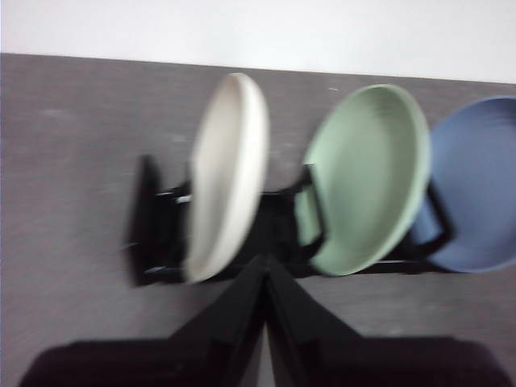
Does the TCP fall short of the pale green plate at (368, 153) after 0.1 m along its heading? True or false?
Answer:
True.
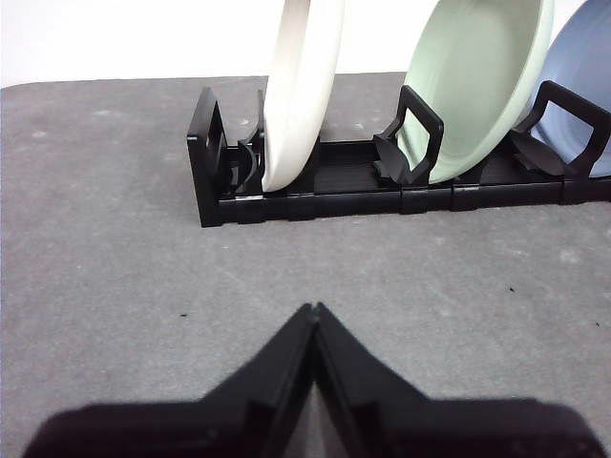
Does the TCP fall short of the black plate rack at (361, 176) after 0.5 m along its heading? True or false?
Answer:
False.
